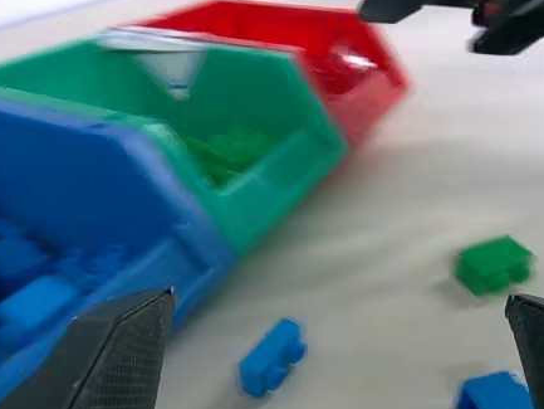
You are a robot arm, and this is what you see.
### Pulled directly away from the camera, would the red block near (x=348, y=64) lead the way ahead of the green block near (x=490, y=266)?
Yes

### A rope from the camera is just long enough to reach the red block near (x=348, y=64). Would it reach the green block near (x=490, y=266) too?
Yes

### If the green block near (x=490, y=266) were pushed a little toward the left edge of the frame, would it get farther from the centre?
No

